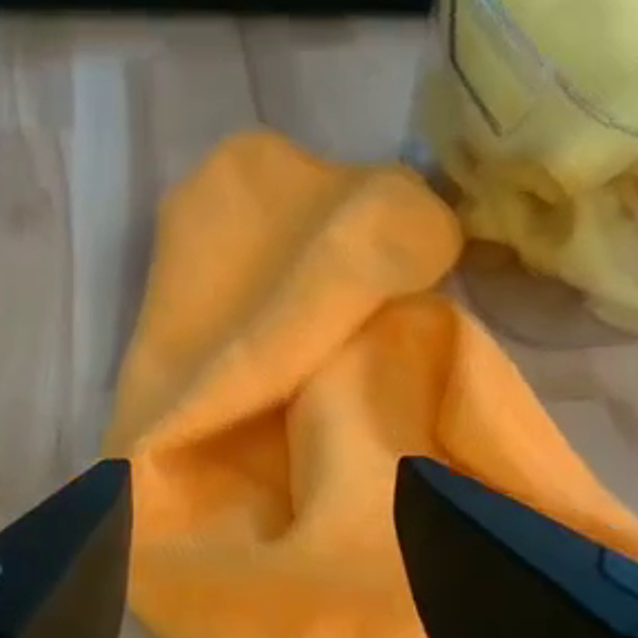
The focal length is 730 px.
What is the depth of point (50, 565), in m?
0.07
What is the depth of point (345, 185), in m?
0.29
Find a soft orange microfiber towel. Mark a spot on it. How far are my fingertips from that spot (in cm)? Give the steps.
Where the fingertips would meet: pixel (284, 496), depth ≈ 10.9 cm
Soft orange microfiber towel: pixel (314, 370), depth ≈ 25.3 cm
Ahead = object depth − fingertip depth = 25.3 − 10.9 = 14.4 cm
Right of the fingertips ≈ 2.5 cm
Down from the fingertips ≈ -1.9 cm
Total distance = √(ahead² + right² + down²) = √(14.4² + 2.5² + (-1.9)²) = 14.7 cm
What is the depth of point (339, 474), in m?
0.23
